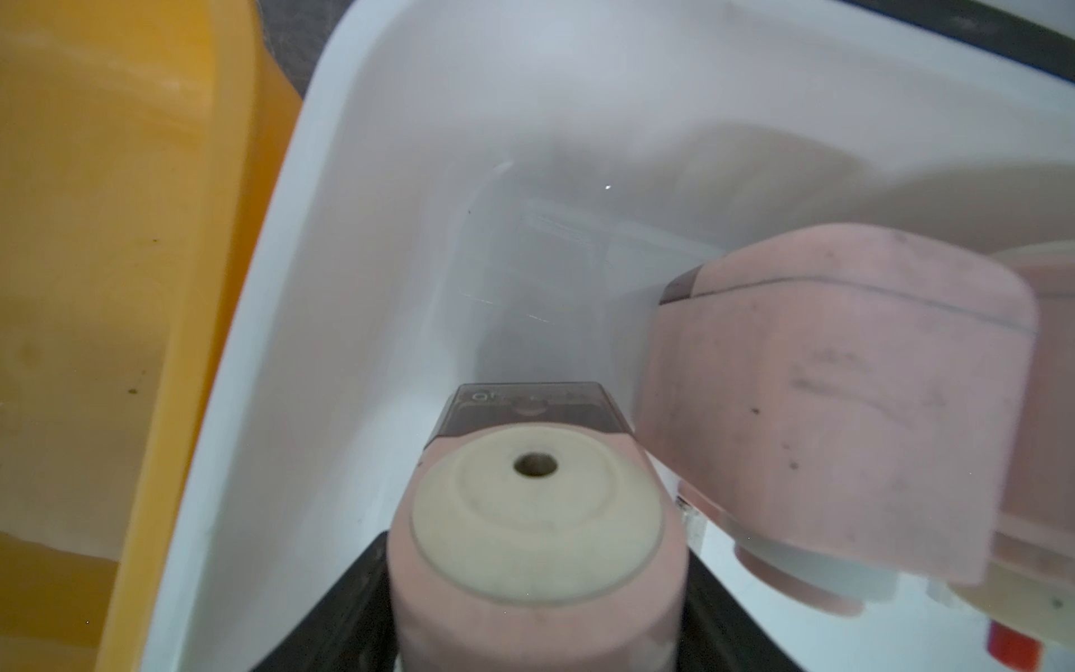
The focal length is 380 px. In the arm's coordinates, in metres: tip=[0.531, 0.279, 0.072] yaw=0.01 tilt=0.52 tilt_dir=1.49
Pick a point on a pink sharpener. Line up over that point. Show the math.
Pink sharpener: pixel (535, 524)
Going straight down, the gripper lands at: (521, 482)
Gap right in the image: about -0.001 m
Gap up in the image: about 0.018 m (as if seen from straight overhead; perspective puts the point's pixel below the landing spot)
Image right, in the arm's axes = (cos(yaw), sin(yaw)) = (cos(0.01), sin(0.01)) = (1.000, 0.010)
Image up, in the arm's axes = (-sin(yaw), cos(yaw)) = (-0.010, 1.000)
Move = gap right * image right + gap up * image up = -0.001 * (1.000, 0.010) + 0.018 * (-0.010, 1.000) = (-0.001, 0.018) m
Target = tip + move = (0.531, 0.279) + (-0.001, 0.018) = (0.530, 0.297) m
Length of the move = sqrt((-0.001)^2 + 0.018^2) = 0.018 m
Lined up to begin with (within 0.02 m)? 0.018 < 0.02, so yes
